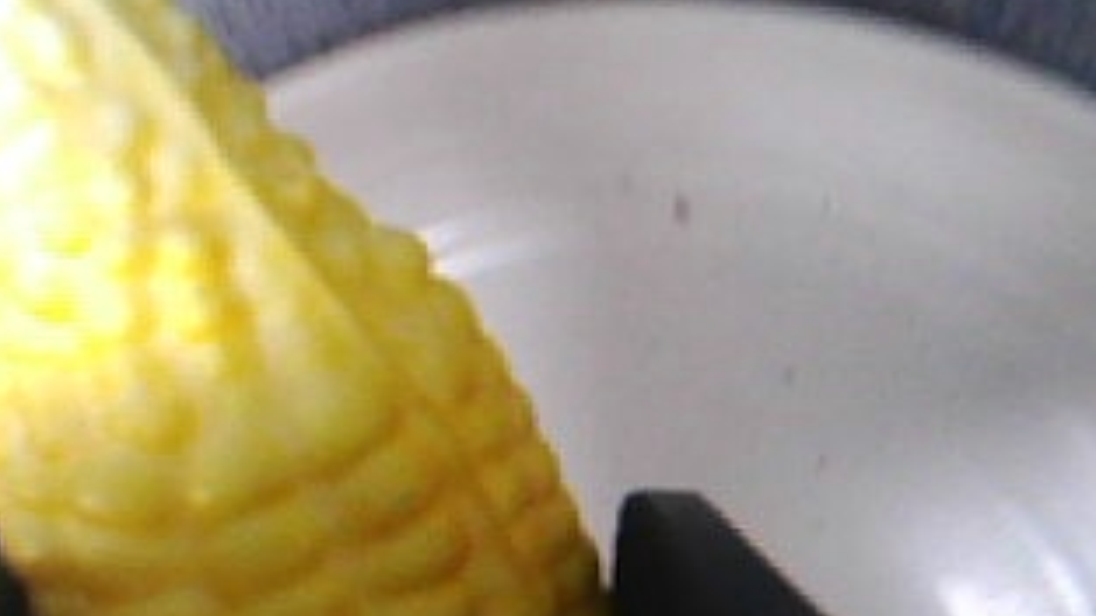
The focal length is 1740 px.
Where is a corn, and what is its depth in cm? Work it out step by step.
Pixel: (288, 523)
Opposite edges: (10, 556), (533, 425)
Size in pixels = sqrt((533 - 10)^2 + (556 - 425)^2) = 539 px
True size: about 3.4 cm
Depth = focal length * true size / size in pixels = 1740 * 3.4 / 539 = 11.0 cm
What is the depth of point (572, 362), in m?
0.223
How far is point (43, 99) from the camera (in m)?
0.103
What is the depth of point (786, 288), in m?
0.215
